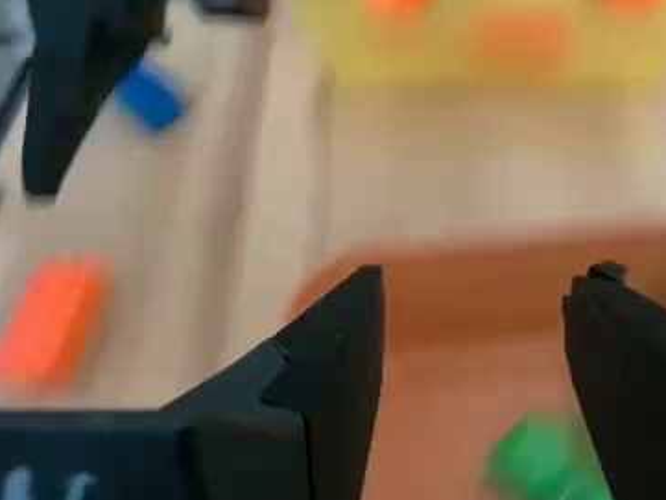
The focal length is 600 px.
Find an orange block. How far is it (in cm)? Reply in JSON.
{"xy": [54, 314], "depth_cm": 30.1}
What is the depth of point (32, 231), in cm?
35.8
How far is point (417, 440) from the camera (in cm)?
26.6
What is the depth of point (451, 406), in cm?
27.4
